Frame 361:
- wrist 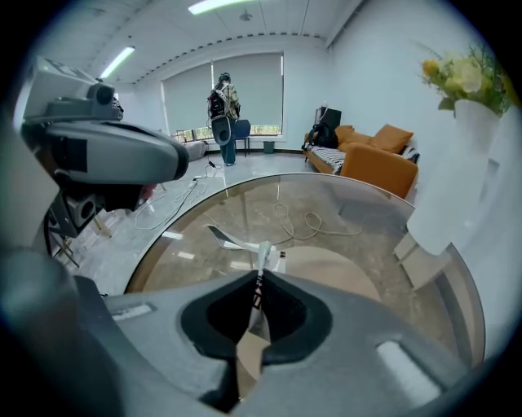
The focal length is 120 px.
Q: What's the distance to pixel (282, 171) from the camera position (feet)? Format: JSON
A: {"answer_ft": 6.0}
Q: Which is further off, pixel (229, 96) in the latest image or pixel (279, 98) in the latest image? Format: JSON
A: {"answer": "pixel (279, 98) in the latest image"}
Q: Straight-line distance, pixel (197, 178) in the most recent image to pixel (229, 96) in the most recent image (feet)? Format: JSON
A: {"answer_ft": 5.4}
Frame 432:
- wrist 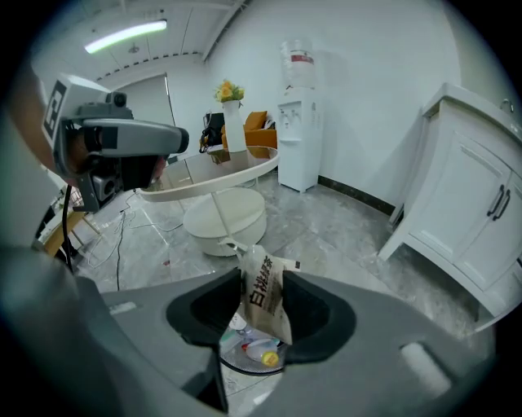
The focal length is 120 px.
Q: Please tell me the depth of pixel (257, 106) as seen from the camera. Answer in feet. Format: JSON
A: {"answer_ft": 5.0}
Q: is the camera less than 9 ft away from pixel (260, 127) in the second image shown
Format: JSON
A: {"answer": true}
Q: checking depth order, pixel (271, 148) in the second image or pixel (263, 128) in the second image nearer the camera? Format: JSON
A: {"answer": "pixel (271, 148) in the second image"}
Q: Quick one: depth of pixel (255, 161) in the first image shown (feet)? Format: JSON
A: {"answer_ft": 7.7}
